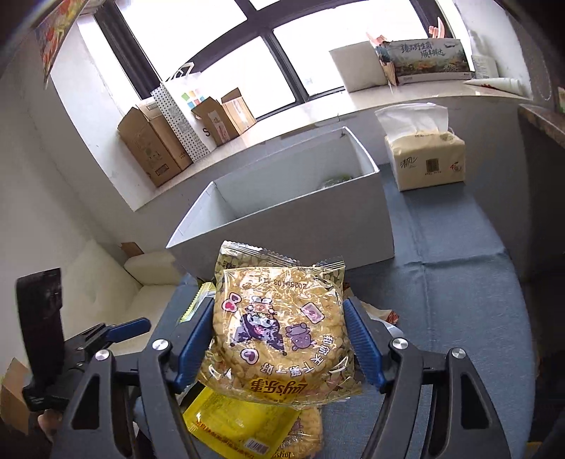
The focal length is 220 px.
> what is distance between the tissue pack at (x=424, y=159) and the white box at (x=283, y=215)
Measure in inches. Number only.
10
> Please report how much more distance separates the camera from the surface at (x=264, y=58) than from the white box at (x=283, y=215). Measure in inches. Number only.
20
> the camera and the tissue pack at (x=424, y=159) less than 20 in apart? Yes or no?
Yes.
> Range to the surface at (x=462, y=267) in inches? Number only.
7
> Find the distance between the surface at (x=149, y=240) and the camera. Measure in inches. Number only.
38
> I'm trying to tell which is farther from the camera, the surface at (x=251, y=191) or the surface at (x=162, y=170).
surface at (x=162, y=170)
